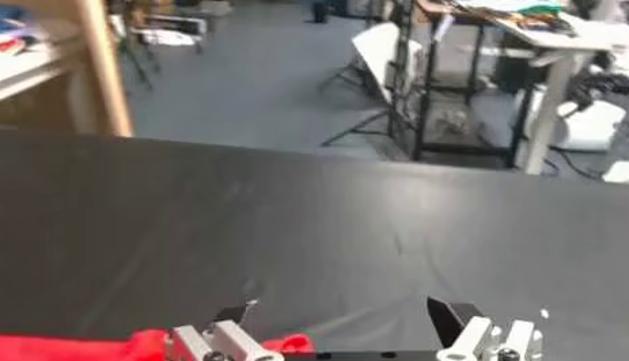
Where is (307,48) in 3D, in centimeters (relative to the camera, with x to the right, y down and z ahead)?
(-6.4, -130.9, 452.3)

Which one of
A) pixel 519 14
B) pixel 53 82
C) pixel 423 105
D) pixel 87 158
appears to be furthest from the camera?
pixel 423 105

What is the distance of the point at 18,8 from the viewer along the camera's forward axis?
3.594ft

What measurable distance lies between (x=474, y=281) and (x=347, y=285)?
0.113m

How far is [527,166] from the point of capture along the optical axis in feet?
5.311

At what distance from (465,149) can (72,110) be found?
190.1cm

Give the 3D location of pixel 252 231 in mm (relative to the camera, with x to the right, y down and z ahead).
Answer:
(-62, 51, 443)

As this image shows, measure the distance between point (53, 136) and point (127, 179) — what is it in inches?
7.11

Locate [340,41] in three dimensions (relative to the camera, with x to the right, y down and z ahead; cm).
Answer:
(27.6, -146.5, 480.7)

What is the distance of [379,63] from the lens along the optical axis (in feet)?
10.314

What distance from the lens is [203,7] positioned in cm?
537.0

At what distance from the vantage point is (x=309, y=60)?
13.526 feet

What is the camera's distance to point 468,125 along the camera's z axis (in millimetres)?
2835

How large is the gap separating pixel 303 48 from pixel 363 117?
186.6 centimetres

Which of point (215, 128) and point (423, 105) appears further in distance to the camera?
point (215, 128)

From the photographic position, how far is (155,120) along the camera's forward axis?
111.36 inches

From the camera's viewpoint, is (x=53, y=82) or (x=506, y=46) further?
(x=506, y=46)

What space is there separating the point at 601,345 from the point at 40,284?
45.2 cm

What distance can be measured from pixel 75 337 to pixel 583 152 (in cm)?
277.1

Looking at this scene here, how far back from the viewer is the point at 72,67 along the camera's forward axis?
114.4 cm

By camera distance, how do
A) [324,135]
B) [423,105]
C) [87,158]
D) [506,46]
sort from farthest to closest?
[506,46], [324,135], [423,105], [87,158]

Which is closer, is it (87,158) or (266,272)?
(266,272)

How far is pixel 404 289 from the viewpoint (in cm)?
37.6
